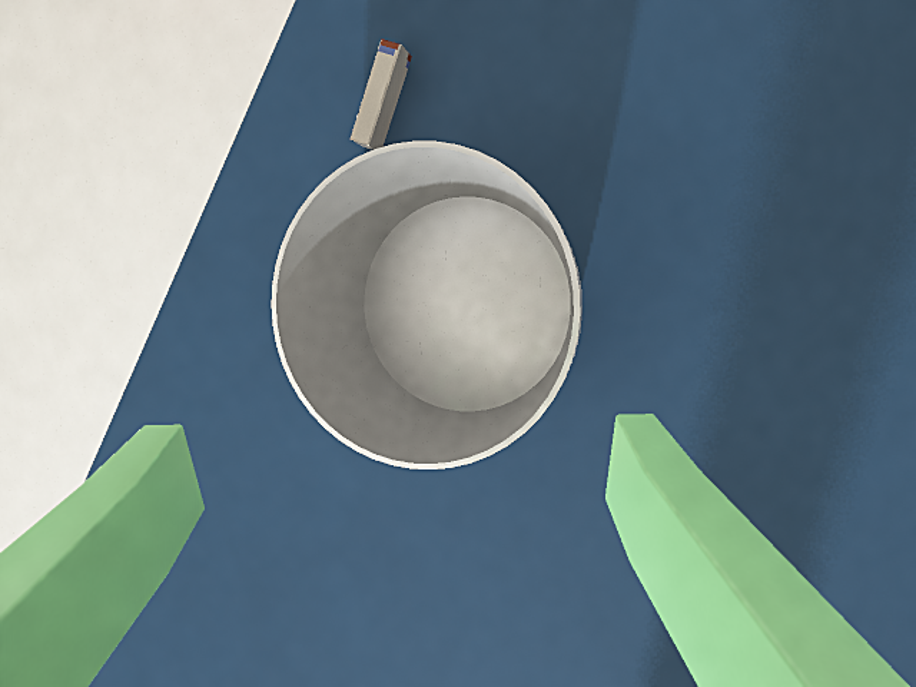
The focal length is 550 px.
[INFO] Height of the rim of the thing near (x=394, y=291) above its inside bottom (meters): 0.071 meters
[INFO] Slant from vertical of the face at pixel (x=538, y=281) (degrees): 90 degrees
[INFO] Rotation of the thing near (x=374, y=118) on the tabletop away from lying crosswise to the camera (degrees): 69 degrees
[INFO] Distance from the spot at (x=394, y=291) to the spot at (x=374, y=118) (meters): 0.089 meters
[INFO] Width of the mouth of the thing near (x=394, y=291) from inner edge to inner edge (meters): 0.126 meters
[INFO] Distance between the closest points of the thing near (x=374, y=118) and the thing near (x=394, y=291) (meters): 0.034 meters
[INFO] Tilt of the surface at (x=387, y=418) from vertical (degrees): 6 degrees
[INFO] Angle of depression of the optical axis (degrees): 73 degrees
